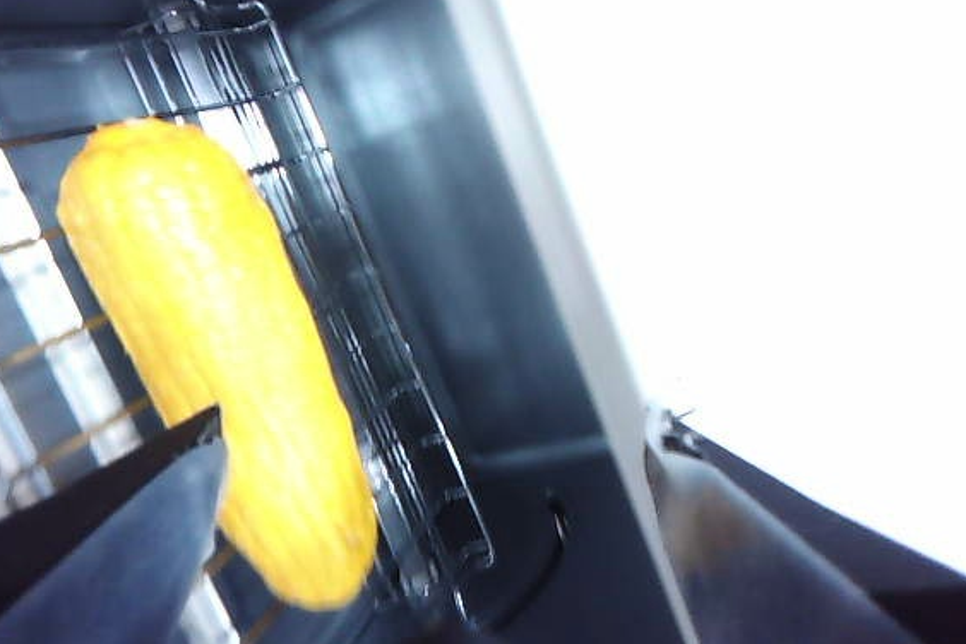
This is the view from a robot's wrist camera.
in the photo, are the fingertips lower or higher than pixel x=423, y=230 In the photo, the fingertips appear lower than pixel x=423, y=230.
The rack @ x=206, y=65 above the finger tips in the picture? Yes.
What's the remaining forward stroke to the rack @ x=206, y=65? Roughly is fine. About 9 inches.
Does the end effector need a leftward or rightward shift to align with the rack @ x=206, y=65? The answer is left.
